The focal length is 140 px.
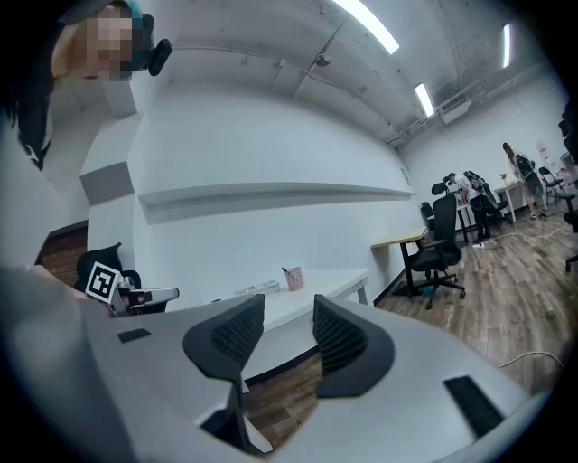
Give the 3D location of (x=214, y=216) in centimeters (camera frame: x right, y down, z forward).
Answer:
(-55.3, -8.8, 92.8)

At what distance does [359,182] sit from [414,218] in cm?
280.4

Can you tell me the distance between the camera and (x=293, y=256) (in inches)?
44.22

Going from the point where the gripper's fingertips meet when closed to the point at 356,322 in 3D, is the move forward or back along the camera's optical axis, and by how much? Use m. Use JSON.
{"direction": "back", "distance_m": 0.043}

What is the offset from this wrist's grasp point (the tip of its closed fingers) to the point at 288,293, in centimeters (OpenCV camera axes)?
(0.2, 25.3, 50.1)

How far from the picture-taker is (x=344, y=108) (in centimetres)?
210.6

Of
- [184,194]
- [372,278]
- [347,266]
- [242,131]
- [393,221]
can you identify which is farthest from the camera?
[393,221]

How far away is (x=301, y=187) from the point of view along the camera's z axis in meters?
1.276

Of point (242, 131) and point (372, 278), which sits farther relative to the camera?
point (372, 278)

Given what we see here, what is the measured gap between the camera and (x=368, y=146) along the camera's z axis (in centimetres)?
231.2

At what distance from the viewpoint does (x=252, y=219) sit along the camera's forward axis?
1.053 m

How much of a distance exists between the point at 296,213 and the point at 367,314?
1.200 metres

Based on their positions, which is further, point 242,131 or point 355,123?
point 355,123

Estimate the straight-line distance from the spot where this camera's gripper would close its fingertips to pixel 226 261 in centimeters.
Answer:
90.6

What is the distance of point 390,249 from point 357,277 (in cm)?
188.5

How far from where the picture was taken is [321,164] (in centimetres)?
138.5

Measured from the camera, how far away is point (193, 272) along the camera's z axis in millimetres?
768

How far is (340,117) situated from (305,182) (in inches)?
90.39

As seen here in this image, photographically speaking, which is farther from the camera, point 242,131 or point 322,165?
point 322,165

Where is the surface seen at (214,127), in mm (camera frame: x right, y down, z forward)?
(-662, -887, 952)

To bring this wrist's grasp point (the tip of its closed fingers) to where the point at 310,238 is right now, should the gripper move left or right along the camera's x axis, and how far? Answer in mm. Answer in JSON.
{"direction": "right", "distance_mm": 197}

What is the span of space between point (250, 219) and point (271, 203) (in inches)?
9.35

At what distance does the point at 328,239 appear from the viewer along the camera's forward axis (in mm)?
1345

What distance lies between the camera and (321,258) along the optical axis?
1.245 meters

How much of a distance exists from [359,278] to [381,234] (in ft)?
5.569

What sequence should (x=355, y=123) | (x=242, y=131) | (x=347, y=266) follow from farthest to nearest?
(x=355, y=123) > (x=347, y=266) > (x=242, y=131)

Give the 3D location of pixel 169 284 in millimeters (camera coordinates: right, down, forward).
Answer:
(-776, 360, 674)
